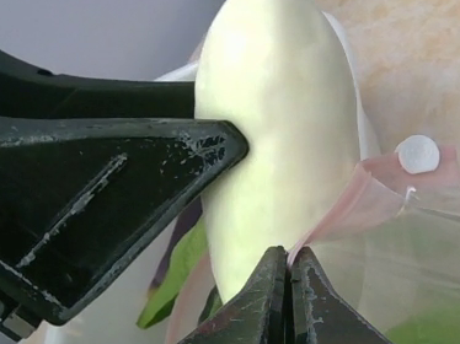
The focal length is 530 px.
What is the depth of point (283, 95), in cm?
16.3
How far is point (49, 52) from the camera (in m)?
0.743
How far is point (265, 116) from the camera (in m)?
0.164
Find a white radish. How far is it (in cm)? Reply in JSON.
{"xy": [273, 75], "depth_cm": 16.2}
